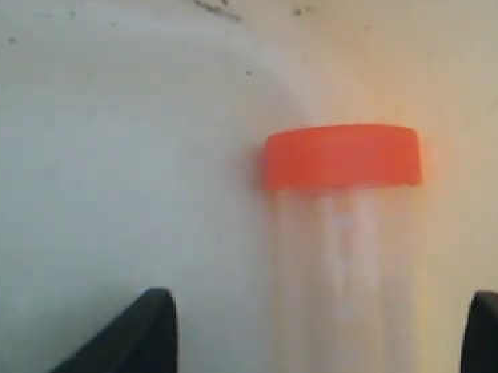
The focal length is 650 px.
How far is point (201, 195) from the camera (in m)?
0.133
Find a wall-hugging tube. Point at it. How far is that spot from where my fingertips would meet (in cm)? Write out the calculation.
Where the fingertips would meet: pixel (326, 335), depth ≈ 12.0 cm
Wall-hugging tube: pixel (350, 280), depth ≈ 14.0 cm
Ahead = object depth - fingertip depth = 14.0 - 12.0 = 2.0 cm
Right of the fingertips ≈ 0.5 cm
Down from the fingertips ≈ -0.6 cm
Total distance = √(ahead² + right² + down²) = √(2.0² + 0.5² + (-0.6)²) = 2.1 cm
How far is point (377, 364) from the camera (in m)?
0.140
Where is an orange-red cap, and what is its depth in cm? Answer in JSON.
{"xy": [321, 157], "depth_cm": 12.6}
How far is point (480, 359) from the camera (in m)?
0.110
